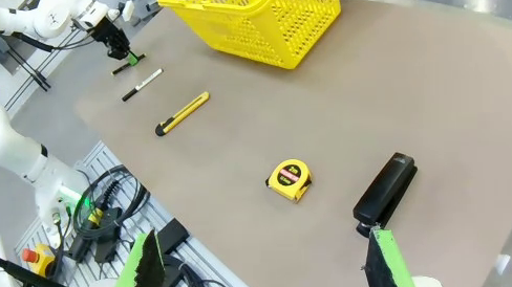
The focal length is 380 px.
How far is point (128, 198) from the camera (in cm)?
95.7
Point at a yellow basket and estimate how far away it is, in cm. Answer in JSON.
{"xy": [267, 22], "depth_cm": 63.1}
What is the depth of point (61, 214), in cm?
97.8
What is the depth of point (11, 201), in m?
2.91
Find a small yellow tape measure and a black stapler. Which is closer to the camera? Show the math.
Small yellow tape measure: pixel (291, 179), depth ≈ 56.6 cm
Black stapler: pixel (383, 195), depth ≈ 45.7 cm
Compare the depths: 45.7 < 56.6
Closer: black stapler
